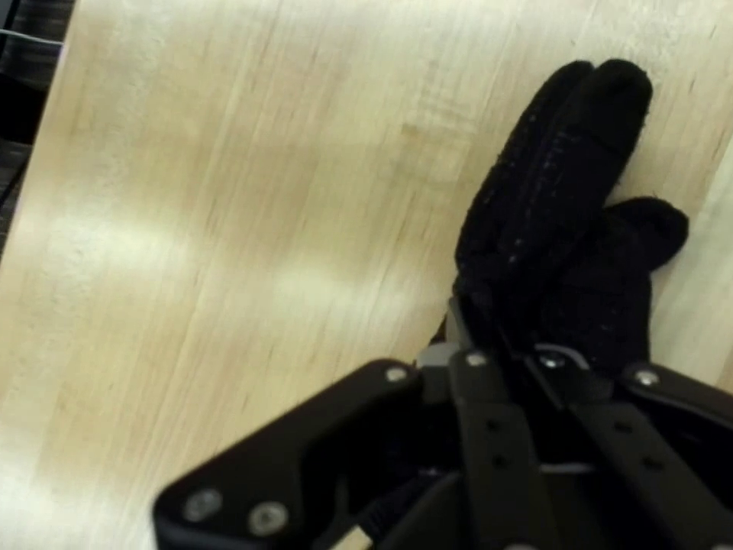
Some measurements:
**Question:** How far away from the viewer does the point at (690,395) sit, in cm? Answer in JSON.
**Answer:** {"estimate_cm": 11.2}

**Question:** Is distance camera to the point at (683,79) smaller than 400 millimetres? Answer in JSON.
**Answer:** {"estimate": true}

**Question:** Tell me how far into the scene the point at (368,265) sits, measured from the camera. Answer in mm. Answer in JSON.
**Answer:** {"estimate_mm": 213}

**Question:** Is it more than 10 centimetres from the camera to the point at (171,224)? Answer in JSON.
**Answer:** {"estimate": true}

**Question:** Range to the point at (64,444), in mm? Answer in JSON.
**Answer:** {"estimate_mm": 253}

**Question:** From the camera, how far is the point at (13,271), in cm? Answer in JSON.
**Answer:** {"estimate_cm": 25.6}

